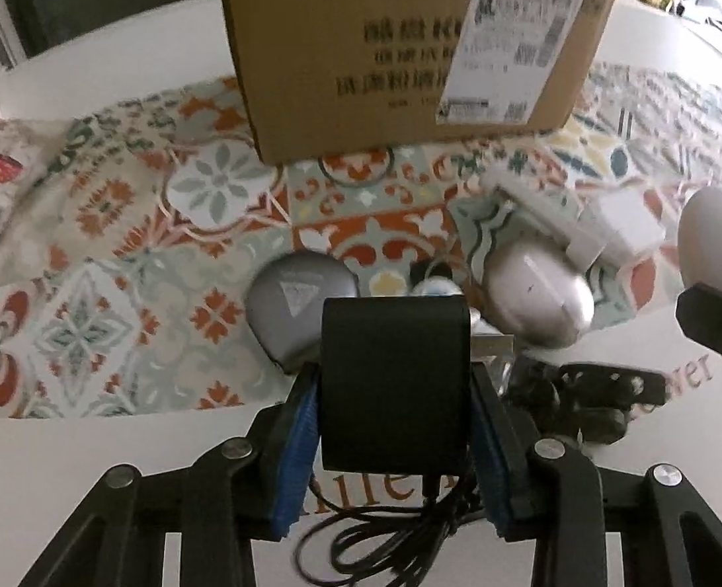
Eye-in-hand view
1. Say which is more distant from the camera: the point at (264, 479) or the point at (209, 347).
the point at (209, 347)
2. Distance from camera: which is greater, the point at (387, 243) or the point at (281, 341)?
the point at (387, 243)
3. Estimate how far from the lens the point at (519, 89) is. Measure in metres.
0.236 meters
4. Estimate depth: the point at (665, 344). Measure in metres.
0.191 meters
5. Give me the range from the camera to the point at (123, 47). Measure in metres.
0.392 meters
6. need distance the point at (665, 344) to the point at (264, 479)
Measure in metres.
0.232 meters
